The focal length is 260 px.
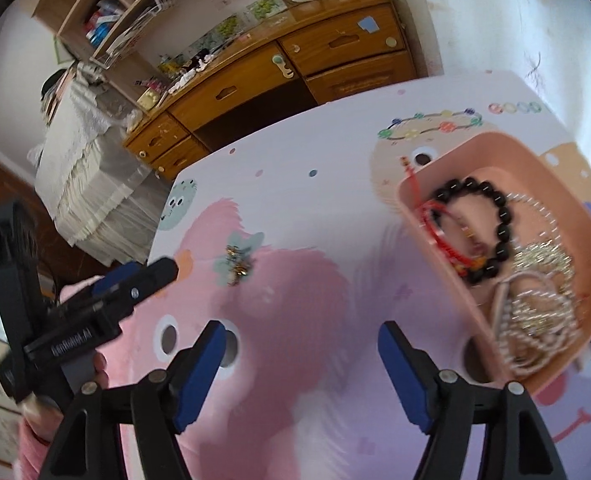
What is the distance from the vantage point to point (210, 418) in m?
0.218

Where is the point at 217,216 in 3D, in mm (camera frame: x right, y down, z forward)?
(-112, -34, 359)

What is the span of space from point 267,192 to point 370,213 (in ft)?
0.469

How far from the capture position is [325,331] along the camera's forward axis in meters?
0.208

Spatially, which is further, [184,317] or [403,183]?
[184,317]

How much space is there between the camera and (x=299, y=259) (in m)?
0.254

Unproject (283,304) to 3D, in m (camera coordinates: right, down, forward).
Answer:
(-0.012, 0.062, 0.241)

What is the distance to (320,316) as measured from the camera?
0.711 feet

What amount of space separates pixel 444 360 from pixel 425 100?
0.302m

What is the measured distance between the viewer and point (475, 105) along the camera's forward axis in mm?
227

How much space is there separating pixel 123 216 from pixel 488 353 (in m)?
1.680

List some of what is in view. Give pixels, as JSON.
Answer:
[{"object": "black bead bracelet", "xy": [482, 219]}]

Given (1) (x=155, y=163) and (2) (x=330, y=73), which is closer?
(2) (x=330, y=73)

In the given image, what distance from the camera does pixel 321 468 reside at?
0.148 metres

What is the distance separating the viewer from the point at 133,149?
0.960m

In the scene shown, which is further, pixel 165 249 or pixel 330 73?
pixel 330 73

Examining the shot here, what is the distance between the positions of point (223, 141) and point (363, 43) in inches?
28.11

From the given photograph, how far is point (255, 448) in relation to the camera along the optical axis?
18.2 centimetres
